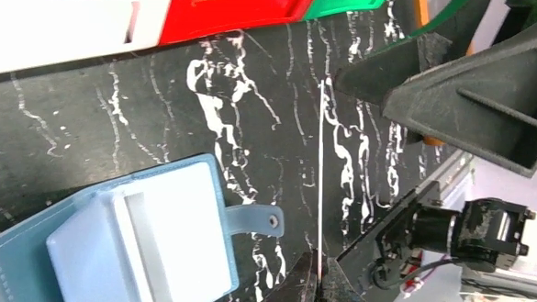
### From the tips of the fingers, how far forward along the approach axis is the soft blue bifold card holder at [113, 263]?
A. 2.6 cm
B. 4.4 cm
A.

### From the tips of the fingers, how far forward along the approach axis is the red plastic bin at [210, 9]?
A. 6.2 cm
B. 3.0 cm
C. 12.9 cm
C.

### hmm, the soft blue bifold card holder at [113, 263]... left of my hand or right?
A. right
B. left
B.

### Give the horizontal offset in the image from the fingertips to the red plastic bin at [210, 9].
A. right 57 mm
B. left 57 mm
B.

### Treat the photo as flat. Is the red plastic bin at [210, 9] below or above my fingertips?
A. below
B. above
B.

